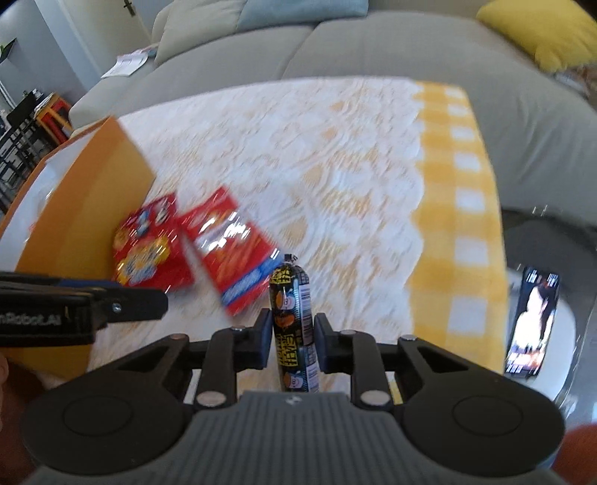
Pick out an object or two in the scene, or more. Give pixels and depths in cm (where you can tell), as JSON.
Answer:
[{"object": "black sausage stick", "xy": [294, 321], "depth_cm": 12.7}, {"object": "phone", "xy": [531, 321]}]

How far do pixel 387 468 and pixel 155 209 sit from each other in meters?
0.297

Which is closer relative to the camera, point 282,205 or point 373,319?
point 373,319

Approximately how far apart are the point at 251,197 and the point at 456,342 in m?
0.226

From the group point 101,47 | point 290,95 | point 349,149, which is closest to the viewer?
point 349,149

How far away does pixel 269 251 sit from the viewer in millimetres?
224

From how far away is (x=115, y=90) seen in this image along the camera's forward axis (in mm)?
795

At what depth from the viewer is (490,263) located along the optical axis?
18.4 cm

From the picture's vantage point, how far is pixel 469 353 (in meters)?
0.156

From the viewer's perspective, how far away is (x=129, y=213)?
303 mm

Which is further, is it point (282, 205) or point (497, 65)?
point (497, 65)

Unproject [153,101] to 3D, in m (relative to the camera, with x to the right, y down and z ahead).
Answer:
(-0.368, -0.395, 0.592)

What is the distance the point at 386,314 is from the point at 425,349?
10.8cm

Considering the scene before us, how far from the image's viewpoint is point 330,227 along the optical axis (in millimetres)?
236

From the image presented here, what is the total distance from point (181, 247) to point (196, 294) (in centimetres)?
4.7

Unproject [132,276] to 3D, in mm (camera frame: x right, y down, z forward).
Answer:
(-151, 23, 231)

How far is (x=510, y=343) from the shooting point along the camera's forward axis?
276 millimetres

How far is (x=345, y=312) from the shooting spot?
0.195 meters
